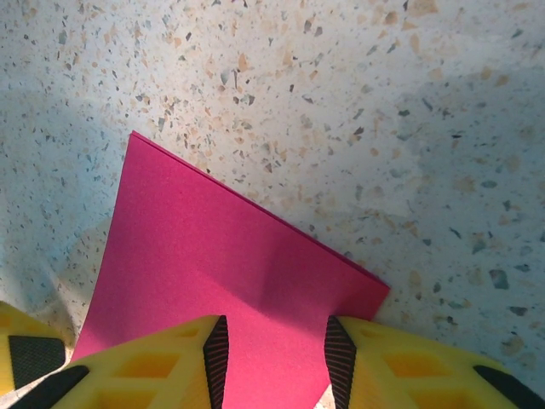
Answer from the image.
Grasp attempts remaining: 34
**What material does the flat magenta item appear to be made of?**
Paper or thin card

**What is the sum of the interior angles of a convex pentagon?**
The interior angles of a convex pentagon sum to 540 degrees.

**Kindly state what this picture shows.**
The picture shows yellow gripper fingers with black ridged tips positioned over a flat magenta item on a speckled, light-coloured surface.

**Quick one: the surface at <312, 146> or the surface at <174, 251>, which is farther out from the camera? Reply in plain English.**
From the camera's viewpoint, the farther of the surface at <174, 251> and the surface at <312, 146> is the surface at <174, 251>.

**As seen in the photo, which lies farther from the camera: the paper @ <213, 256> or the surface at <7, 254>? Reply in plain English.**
Comparing the paper @ <213, 256> with the surface at <7, 254>, the object at greater depth is the surface at <7, 254>.

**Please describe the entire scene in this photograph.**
A flat magenta item with straight edges, resembling a stack of paper or a folded sheet, lies on a pale speckled surface. Yellow gripper fingers with black ridged tips extend into the lower part of the view. Soft shadows fall across parts of the surface.

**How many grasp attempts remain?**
There are 34 grasp attempts remaining.

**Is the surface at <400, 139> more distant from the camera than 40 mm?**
yes

